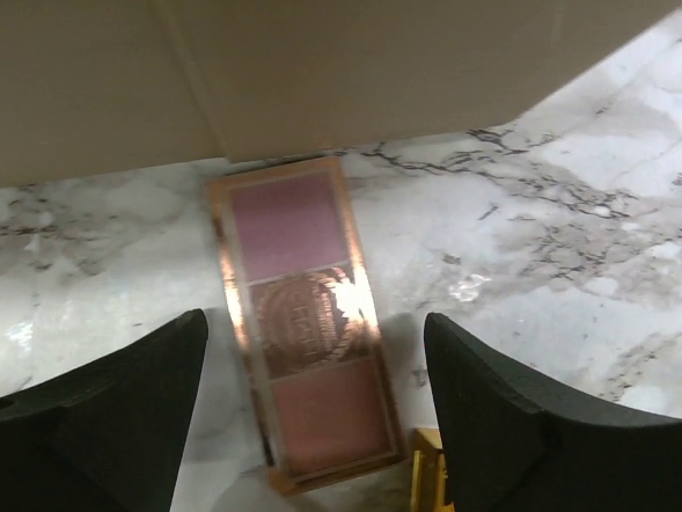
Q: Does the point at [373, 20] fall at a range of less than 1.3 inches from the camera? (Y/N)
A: N
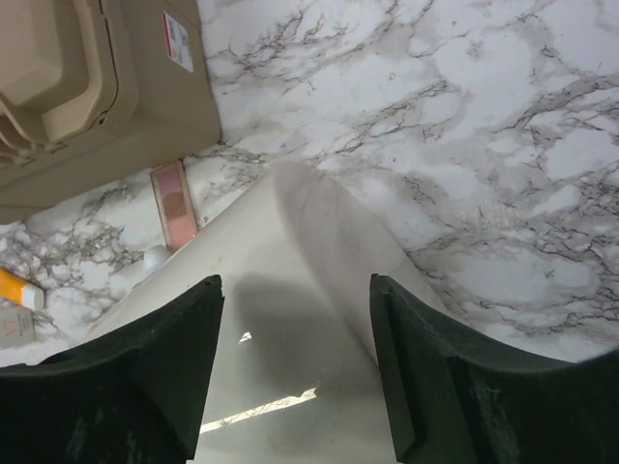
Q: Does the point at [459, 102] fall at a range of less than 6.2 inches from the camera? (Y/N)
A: N
